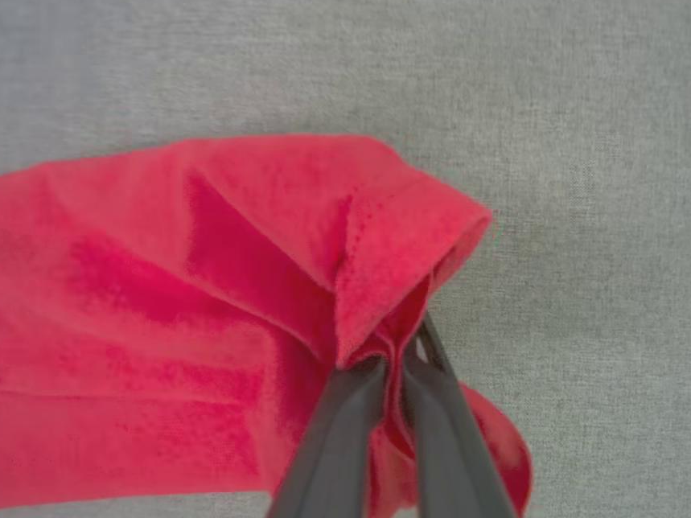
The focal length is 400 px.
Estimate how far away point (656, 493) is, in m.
0.15
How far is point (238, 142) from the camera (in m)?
0.14
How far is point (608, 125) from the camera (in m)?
0.16
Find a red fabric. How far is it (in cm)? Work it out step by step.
Pixel: (117, 273)
Edge pixels: (179, 493), (183, 142)
Apparent span = sqrt((183 - 179)^2 + (493 - 142)^2) = 351 px
Physical span ≈ 13.3 cm
Depth = focal length * physical span / apparent span = 400 * 13.3 / 351 = 15.2 cm
